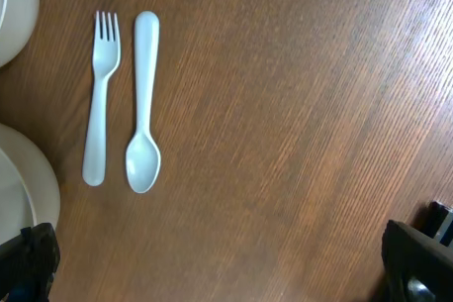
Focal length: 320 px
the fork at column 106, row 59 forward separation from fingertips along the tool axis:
215 millimetres
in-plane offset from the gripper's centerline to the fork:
97 millimetres to the left, 3 millimetres up
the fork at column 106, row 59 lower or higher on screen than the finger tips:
higher
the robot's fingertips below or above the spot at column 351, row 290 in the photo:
above
